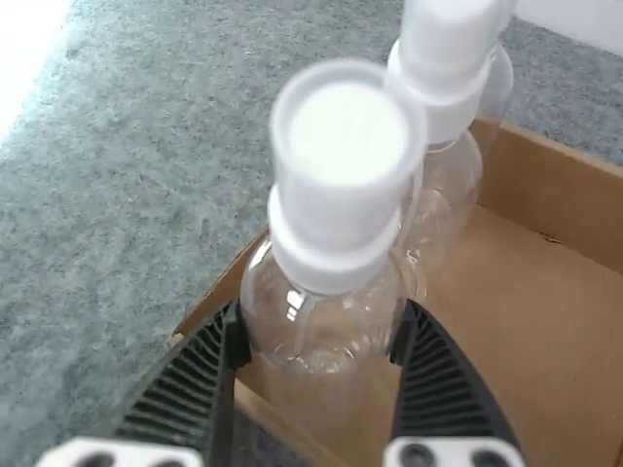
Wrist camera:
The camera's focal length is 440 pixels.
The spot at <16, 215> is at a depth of 23.3 cm.
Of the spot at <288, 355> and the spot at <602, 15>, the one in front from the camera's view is the spot at <288, 355>.
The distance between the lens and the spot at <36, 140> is 26.2 cm.
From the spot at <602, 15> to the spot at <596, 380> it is 24.7 cm.
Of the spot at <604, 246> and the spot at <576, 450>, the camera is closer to the spot at <576, 450>.
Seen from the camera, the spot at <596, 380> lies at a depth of 18.3 cm.
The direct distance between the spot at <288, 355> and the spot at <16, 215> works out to 20.1 cm.
